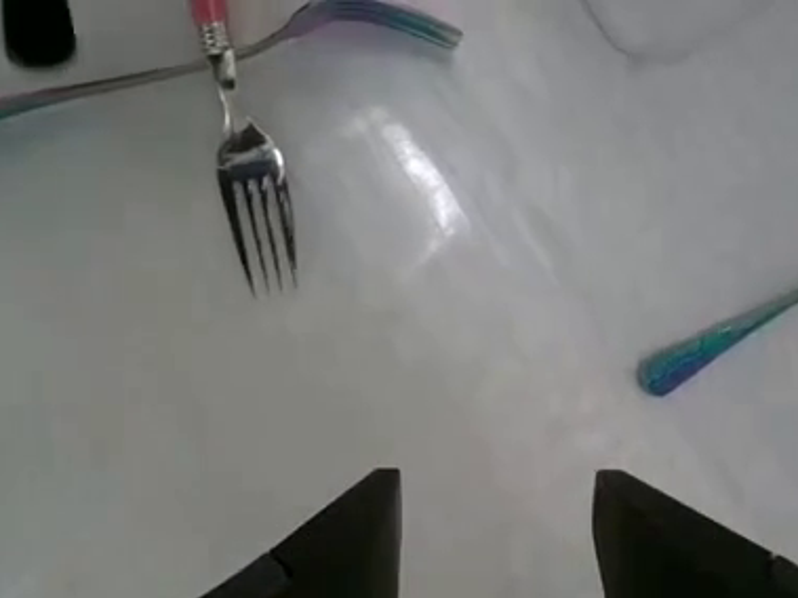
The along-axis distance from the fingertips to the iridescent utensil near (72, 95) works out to 185 mm.
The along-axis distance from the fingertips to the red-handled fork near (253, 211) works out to 181 mm.
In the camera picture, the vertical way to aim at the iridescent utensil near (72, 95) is up.
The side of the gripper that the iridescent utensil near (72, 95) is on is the left.
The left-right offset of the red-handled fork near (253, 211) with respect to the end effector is 83 mm left.
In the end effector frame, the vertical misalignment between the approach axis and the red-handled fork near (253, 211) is 24 mm up.
